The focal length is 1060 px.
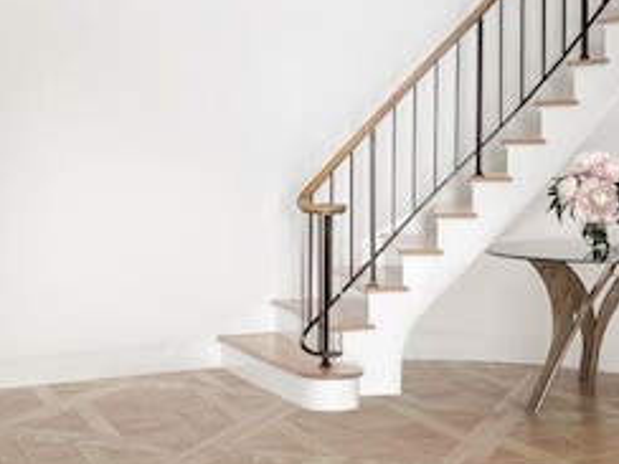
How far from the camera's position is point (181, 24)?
6.28 meters

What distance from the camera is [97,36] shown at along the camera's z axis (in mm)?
6108

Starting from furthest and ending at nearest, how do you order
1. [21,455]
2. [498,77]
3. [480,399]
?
[498,77] > [480,399] > [21,455]

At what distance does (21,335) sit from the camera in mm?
6074

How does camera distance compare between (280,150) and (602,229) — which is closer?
(602,229)

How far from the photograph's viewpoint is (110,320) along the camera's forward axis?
20.5 ft

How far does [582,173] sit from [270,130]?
7.00 feet

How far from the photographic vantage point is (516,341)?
6.69 metres

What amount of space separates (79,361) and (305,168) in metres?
1.78

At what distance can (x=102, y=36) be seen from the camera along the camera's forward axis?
241 inches

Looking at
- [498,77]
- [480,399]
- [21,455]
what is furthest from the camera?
[498,77]

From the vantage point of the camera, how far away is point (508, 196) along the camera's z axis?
18.6ft

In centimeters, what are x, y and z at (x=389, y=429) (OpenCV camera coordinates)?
(38, 92, 501)

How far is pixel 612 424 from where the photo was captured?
506cm

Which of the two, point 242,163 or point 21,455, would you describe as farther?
point 242,163

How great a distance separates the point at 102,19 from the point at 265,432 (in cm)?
261

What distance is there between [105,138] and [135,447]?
2079 millimetres

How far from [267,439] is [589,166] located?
202 cm

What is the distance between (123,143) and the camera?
20.4ft

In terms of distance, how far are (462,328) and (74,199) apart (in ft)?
8.36

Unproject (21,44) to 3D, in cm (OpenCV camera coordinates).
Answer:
(-160, -105, 596)

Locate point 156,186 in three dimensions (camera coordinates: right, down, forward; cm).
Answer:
(-90, -27, 631)
